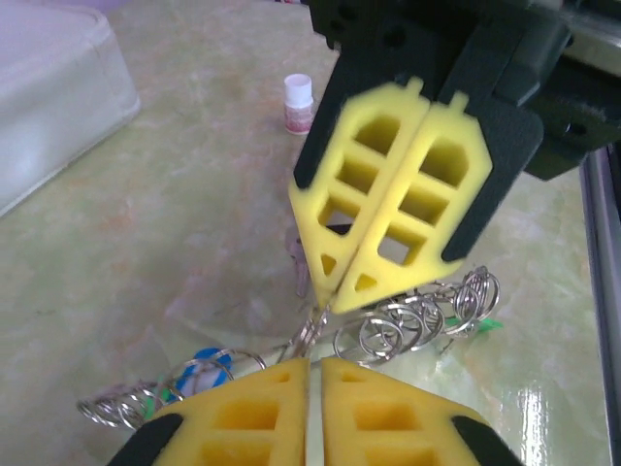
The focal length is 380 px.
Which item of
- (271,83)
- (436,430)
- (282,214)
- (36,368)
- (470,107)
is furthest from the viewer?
(271,83)

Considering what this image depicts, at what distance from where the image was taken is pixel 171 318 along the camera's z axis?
0.804 feet

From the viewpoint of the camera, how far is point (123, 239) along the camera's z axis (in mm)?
292

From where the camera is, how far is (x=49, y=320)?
24.5 centimetres

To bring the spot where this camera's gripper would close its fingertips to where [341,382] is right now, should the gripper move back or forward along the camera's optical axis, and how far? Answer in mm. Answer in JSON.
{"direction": "back", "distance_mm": 19}

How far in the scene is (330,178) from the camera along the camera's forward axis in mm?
102

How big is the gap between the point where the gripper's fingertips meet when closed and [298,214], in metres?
0.037

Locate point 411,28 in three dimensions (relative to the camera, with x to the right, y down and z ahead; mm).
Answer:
(25, -50, 93)

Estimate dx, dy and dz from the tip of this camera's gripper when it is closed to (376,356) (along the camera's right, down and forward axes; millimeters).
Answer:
(38, 43, 127)

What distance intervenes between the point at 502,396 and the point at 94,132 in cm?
39.8

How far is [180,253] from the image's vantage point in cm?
28.2

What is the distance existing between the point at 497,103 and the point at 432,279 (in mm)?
44

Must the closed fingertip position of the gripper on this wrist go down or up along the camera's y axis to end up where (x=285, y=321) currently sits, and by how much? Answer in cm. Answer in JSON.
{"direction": "down", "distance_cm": 2.7}

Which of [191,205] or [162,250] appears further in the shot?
[191,205]

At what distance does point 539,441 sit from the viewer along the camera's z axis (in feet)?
0.634

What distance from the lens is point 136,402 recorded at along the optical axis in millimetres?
209

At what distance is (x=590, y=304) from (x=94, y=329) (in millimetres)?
321

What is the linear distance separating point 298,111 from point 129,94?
0.182 m

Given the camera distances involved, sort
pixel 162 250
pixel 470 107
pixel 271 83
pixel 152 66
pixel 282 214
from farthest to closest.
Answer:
pixel 152 66 > pixel 271 83 > pixel 282 214 > pixel 162 250 > pixel 470 107

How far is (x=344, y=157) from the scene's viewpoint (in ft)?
0.333

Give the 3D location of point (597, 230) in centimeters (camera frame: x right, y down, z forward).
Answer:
(22.4, -0.2, 29.5)

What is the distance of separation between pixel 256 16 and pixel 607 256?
581 mm

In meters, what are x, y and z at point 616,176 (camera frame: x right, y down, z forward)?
(0.265, -0.049, 0.327)

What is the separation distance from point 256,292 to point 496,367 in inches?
6.05

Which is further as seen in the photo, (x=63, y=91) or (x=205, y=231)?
(x=63, y=91)

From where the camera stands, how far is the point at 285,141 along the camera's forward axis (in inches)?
14.73
